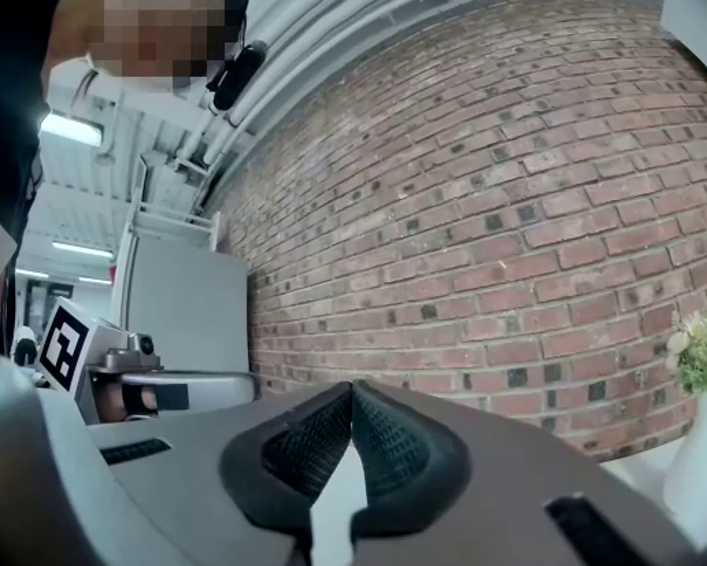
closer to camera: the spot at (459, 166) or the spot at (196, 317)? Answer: the spot at (459, 166)
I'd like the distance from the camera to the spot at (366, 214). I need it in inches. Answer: Somewhere near 26.1 in.
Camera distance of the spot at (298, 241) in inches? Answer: It's about 34.0 in away.
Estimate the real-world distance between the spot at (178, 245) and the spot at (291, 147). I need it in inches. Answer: Close to 31.5 in.
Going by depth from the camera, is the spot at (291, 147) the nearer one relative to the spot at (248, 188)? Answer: yes
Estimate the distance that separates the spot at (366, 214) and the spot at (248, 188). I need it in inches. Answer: Somewhere around 44.0 in.
